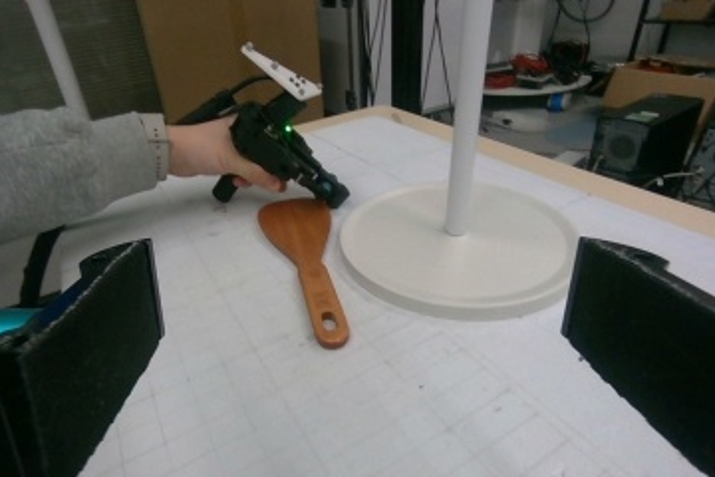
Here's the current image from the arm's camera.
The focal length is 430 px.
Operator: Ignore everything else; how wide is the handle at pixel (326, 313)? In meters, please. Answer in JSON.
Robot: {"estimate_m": 0.024}
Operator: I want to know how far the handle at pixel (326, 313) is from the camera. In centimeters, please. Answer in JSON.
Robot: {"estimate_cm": 31.8}
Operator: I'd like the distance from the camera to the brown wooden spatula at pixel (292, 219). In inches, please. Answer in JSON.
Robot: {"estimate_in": 17.6}
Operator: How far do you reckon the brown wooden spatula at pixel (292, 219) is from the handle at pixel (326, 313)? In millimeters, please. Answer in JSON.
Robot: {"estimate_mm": 151}
